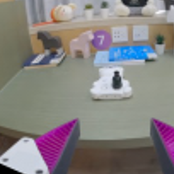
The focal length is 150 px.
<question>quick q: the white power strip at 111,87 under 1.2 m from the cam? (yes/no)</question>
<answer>Yes.</answer>
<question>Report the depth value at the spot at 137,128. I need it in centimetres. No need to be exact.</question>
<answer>36</answer>
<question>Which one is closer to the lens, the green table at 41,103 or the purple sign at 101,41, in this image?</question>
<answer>green table</answer>
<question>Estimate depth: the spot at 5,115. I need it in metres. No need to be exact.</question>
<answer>0.47</answer>
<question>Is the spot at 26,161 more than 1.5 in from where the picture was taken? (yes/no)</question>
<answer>Yes.</answer>
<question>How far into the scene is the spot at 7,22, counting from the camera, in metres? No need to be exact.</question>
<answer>0.64</answer>
